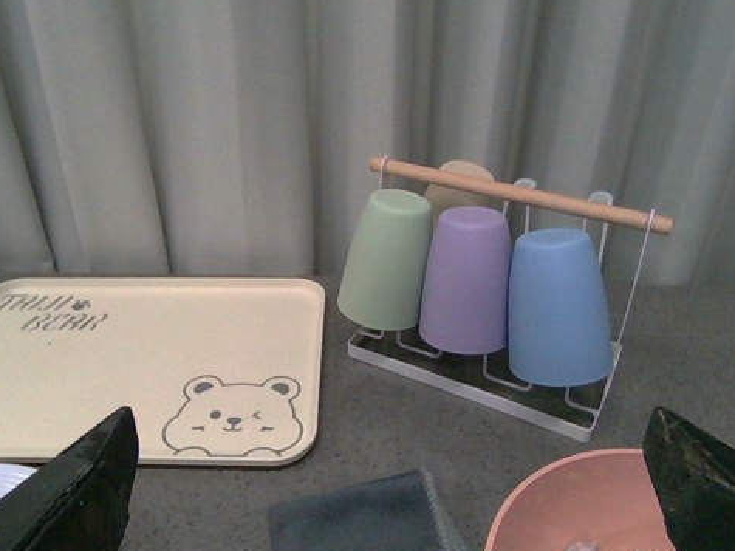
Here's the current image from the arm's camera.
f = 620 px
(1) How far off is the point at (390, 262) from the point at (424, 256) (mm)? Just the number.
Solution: 29
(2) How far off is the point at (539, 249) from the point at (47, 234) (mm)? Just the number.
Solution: 584
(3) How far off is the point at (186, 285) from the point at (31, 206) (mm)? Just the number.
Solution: 208
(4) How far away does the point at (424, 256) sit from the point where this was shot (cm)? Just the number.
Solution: 51.8
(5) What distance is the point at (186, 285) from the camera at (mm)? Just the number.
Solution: 698
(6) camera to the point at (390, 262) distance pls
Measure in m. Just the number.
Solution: 0.515
